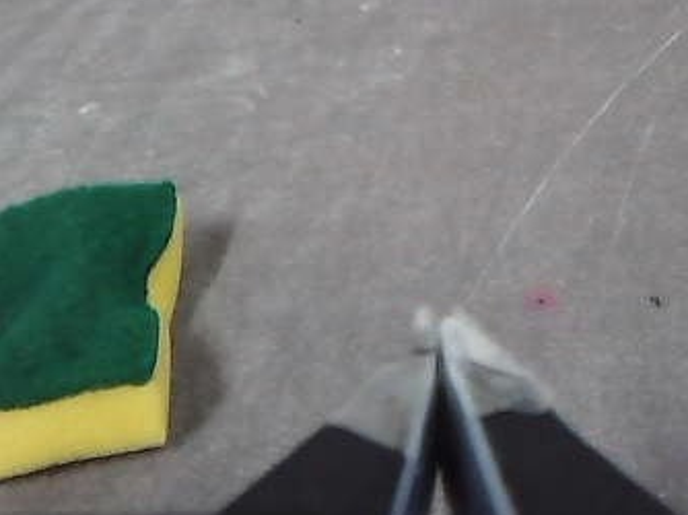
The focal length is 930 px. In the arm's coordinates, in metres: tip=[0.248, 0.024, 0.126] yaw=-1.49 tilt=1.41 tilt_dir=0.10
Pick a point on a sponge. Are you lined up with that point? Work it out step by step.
Sponge: pixel (64, 326)
Spot straight below the gripper: below the picture
Gap right in the picture ≈ -0.119 m
Gap up in the picture ≈ 0.112 m
Picture right, in the arm's axes = (cos(yaw), sin(yaw)) = (cos(-1.49), sin(-1.49)) = (0.081, -0.997)
Picture up, in the arm's axes = (-sin(yaw), cos(yaw)) = (0.997, 0.081)
Move = gap right * picture right + gap up * picture up = -0.119 * (0.081, -0.997) + 0.112 * (0.997, 0.081) = (0.102, 0.128) m
Goal = tip + move = (0.248, 0.024) + (0.102, 0.128) = (0.350, 0.152) m
Distance to move = sqrt(0.102^2 + 0.128^2) = 0.164 m
Lined up (within 0.02 m)? 0.164 >= 0.02, so no
